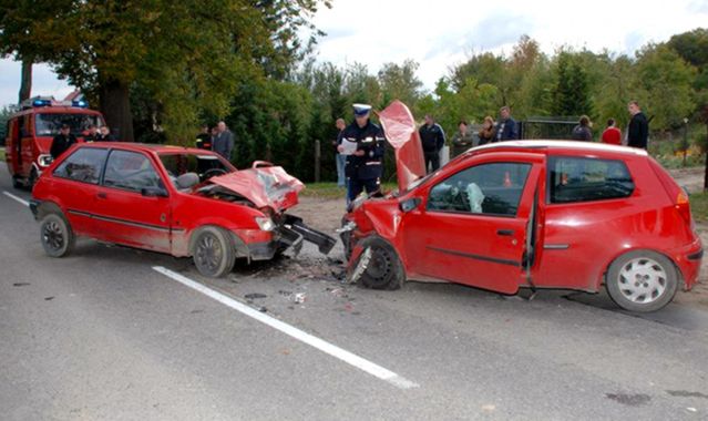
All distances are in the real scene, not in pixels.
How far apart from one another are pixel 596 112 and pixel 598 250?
24.3 m

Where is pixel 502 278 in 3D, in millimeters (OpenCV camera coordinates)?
(1408, 646, 6062)

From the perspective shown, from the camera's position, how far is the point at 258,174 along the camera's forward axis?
803 centimetres

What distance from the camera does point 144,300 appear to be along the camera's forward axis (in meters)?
6.48

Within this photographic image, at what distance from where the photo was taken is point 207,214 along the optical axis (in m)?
7.35

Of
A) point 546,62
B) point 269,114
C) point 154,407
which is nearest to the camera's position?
point 154,407

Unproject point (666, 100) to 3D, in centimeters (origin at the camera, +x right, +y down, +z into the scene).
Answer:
(1627, -574, 3328)

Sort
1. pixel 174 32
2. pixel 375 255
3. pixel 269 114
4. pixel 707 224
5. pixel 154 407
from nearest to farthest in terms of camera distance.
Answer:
pixel 154 407, pixel 375 255, pixel 707 224, pixel 174 32, pixel 269 114

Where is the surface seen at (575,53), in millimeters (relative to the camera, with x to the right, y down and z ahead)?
(11418, -8078, 32938)

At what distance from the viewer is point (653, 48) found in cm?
4238

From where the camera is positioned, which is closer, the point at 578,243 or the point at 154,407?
the point at 154,407

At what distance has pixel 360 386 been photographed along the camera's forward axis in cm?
437

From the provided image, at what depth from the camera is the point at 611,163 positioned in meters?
6.06

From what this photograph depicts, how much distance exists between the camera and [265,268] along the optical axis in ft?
26.0

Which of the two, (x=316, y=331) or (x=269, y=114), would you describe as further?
(x=269, y=114)

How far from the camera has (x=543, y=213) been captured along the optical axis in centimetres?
605

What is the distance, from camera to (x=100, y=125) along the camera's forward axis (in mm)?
16812

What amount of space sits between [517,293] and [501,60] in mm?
45654

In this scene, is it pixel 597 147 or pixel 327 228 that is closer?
pixel 597 147

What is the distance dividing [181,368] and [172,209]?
10.7 feet

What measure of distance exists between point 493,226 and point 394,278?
1.28 metres

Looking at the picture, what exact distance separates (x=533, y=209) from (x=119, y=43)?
576 inches

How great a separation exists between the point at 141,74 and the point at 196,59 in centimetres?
180
